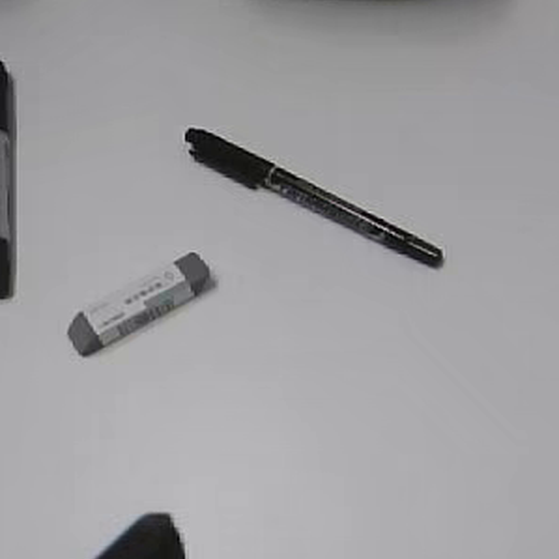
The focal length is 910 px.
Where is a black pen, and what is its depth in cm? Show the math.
Pixel: (214, 152)
Edge pixels: (187, 140), (442, 262)
Span in the image = √((442 − 187)² + (262 − 140)²) = 283 px
Real span ≈ 13.6 cm
Depth = focal length × real span ÷ span in the image = 910 × 13.6 ÷ 283 = 43.7 cm
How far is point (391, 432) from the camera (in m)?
0.371
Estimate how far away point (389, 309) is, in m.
0.398
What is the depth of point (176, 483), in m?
0.363
